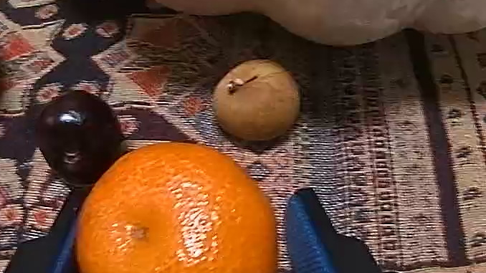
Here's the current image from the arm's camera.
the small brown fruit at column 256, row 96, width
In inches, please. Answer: 1.0 inches.
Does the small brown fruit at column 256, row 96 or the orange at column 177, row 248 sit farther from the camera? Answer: The small brown fruit.
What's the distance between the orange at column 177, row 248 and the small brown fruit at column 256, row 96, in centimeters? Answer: 5.6 centimeters.
